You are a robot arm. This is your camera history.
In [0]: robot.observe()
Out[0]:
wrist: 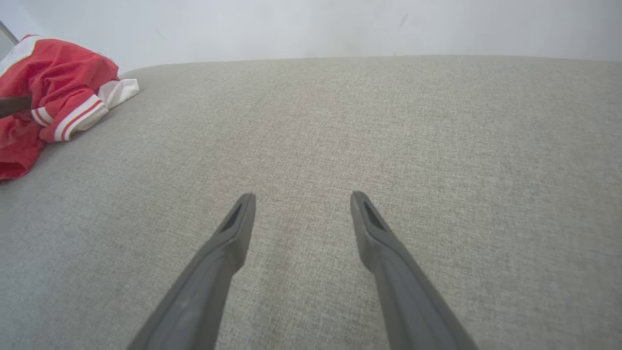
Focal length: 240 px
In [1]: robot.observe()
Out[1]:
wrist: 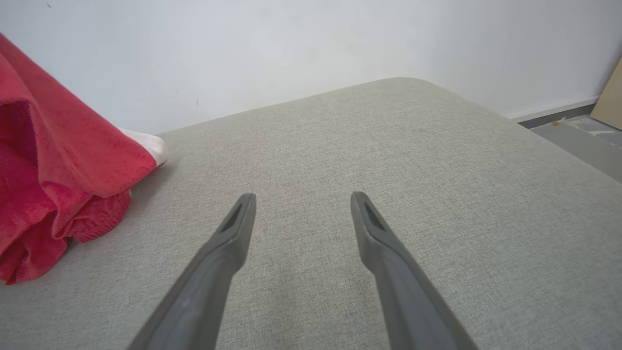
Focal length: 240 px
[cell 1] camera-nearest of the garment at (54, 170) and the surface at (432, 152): the garment at (54, 170)
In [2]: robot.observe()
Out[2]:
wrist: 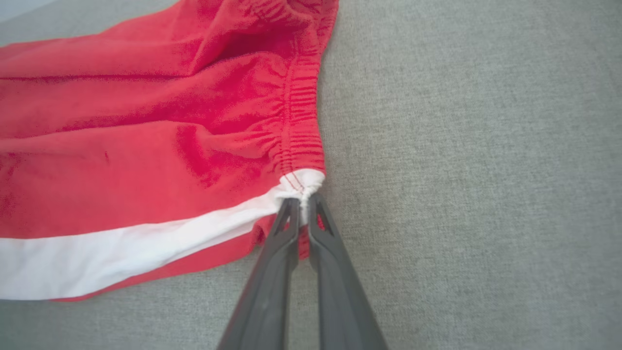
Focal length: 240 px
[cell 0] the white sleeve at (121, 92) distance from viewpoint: 0.326 m
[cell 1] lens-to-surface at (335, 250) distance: 0.182 m
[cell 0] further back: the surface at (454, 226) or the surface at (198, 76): the surface at (198, 76)
